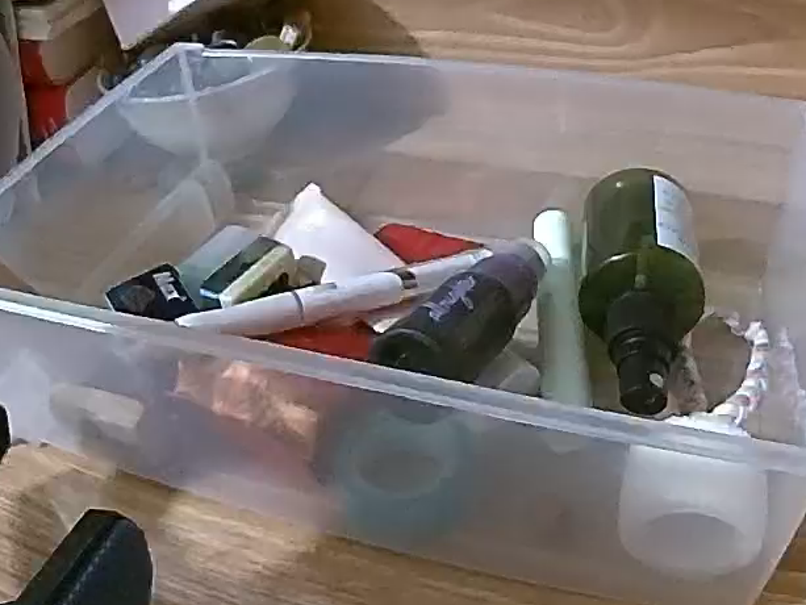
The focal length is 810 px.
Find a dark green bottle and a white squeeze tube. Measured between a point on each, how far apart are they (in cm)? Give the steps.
Dark green bottle: at (643, 292), depth ≈ 25.0 cm
White squeeze tube: at (563, 363), depth ≈ 24.8 cm
Gap across the image ≈ 3.3 cm
Depth gap = 25.0 - 24.8 = 0.2 cm
Total distance = √(gap across the image² + depth gap²) = √(3.3² + 0.2²) = 3.3 cm
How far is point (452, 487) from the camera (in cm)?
18.7
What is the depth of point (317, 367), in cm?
17.2
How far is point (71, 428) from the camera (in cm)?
23.5
